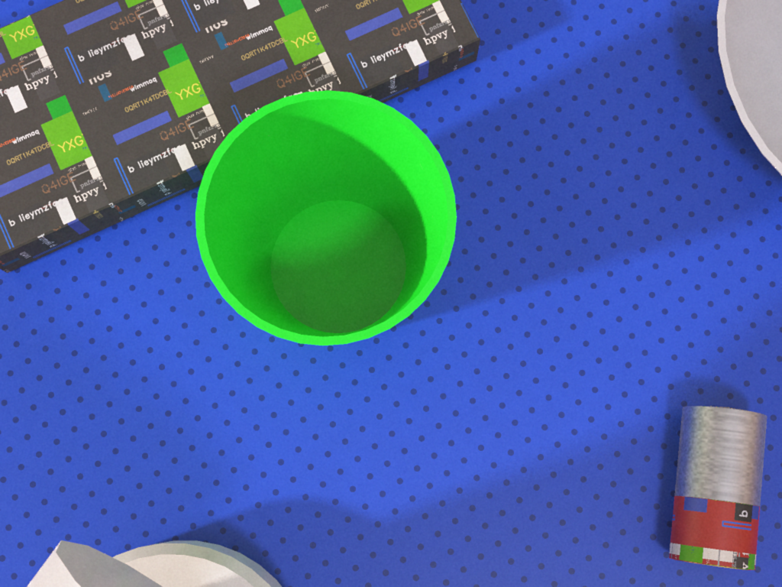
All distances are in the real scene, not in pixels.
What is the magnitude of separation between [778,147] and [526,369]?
5.47 inches

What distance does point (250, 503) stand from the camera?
49.3 cm

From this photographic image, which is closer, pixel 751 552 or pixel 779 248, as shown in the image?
pixel 751 552

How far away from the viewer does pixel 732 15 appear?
0.489m

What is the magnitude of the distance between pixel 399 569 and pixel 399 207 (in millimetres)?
148

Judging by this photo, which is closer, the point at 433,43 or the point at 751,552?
the point at 751,552

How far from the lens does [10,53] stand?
49.7 cm

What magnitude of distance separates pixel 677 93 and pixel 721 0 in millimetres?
55

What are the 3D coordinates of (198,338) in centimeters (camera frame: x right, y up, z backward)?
(-8.1, -1.9, -50.4)

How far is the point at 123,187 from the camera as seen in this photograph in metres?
0.488

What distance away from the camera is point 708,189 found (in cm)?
51.4

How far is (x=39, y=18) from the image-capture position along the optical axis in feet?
1.639

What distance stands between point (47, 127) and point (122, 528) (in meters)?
0.168

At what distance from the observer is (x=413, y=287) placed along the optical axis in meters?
0.456

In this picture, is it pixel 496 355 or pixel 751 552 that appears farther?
pixel 496 355

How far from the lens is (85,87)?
495 mm

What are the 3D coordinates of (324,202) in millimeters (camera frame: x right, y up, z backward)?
(-28, 39, -510)

